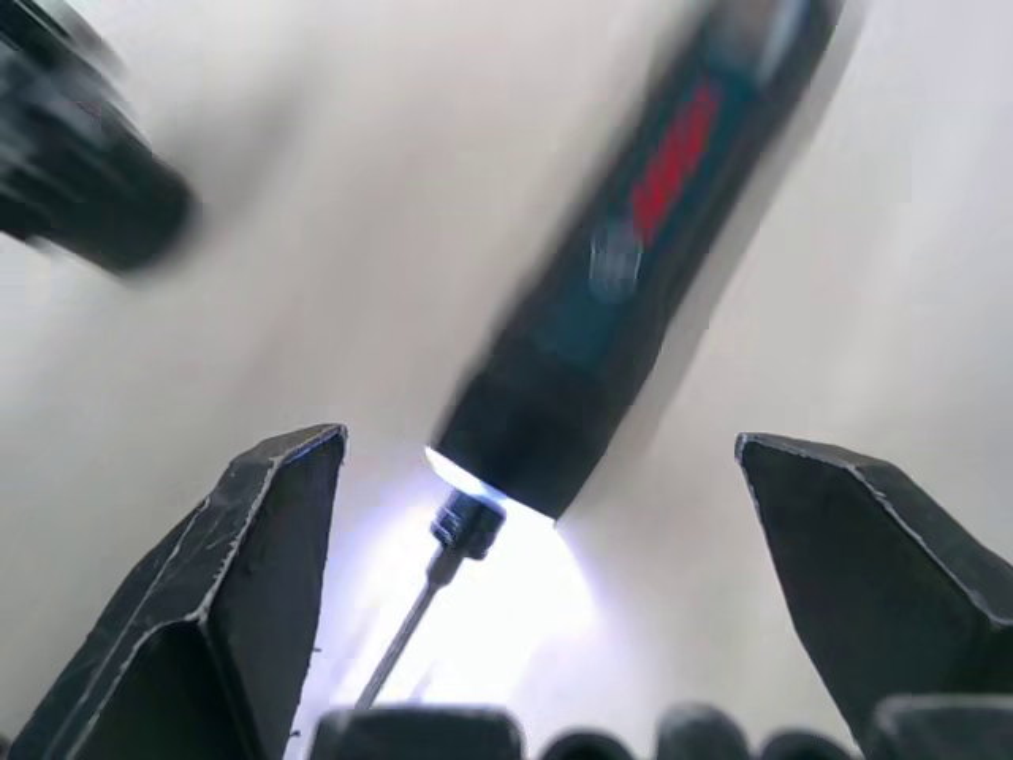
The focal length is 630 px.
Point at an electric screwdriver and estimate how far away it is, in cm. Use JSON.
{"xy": [535, 415], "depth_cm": 12.9}
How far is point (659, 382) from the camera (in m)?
0.15
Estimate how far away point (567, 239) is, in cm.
14.1
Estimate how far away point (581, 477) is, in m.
0.13
